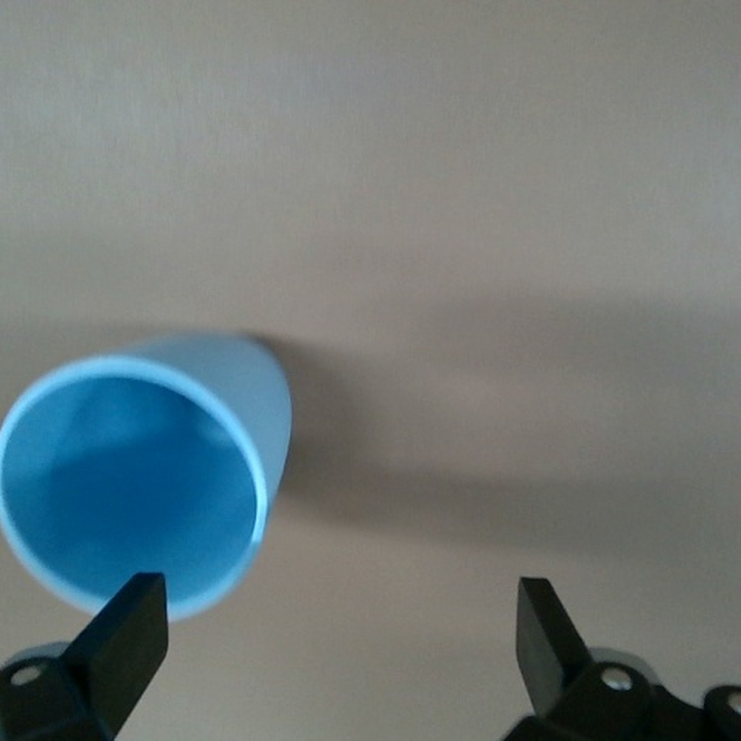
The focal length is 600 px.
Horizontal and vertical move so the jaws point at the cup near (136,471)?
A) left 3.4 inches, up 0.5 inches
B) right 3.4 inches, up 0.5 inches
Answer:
A
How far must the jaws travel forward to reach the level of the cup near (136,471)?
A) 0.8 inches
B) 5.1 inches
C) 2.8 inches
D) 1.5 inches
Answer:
C
